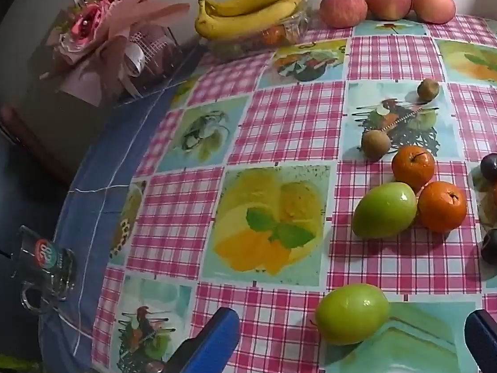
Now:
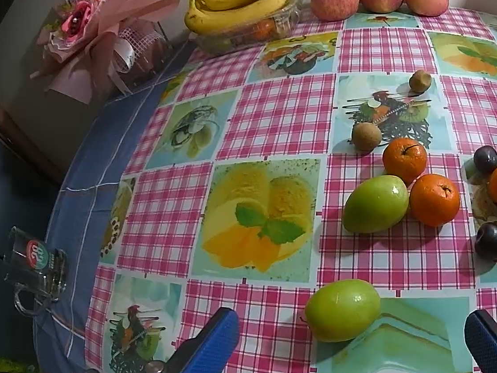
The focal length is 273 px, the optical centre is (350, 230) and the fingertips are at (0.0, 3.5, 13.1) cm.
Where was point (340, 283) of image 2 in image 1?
[349, 287]
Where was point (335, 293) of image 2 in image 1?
[344, 297]
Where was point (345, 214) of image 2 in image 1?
[354, 220]
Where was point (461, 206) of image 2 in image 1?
[468, 213]
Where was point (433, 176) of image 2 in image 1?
[441, 183]
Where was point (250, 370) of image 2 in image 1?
[260, 371]
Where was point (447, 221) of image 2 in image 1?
[454, 227]
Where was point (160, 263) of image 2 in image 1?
[170, 265]
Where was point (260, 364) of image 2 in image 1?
[270, 365]
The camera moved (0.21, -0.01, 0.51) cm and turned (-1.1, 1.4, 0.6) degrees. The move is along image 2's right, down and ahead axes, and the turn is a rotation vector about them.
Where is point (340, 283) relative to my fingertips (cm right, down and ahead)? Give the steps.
Match in image 1: (349, 287)
Lens distortion: small
Without the rotation = (349, 287) rotated by (1.1, -1.4, -0.6) degrees = (343, 282)
Disparity in x = 343 - 340 = 3 px, too small to triangulate
Depth by eye ≈ 17.4 cm
Right of the camera = (x - centre x) * depth / focal length = (340 - 350) * 17.4 / 273 = -0.6 cm
Down from the camera = (y - centre y) * depth / focal length = (283 - 230) * 17.4 / 273 = 3.4 cm
From the fingertips = (right, down, depth) - fingertips = (-0.6, 3.4, 17.4) - (0.0, 3.5, 13.1) = (-0.6, -0.1, 4.3) cm
Would the fingertips close on that exact spot? no
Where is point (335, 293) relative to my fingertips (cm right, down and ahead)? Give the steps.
Match in image 1: (344, 297)
Lens distortion: small
Without the rotation = (344, 297) rotated by (1.1, -1.4, -0.6) degrees = (338, 292)
Disparity in x = 338 - 335 = 3 px, too small to triangulate
Depth by eye ≈ 16.6 cm
Right of the camera = (x - centre x) * depth / focal length = (335 - 350) * 16.6 / 273 = -0.9 cm
Down from the camera = (y - centre y) * depth / focal length = (293 - 230) * 16.6 / 273 = 3.8 cm
From the fingertips = (right, down, depth) - fingertips = (-0.9, 3.8, 16.6) - (0.0, 3.5, 13.1) = (-0.9, 0.3, 3.5) cm
Would the fingertips close on that exact spot? no
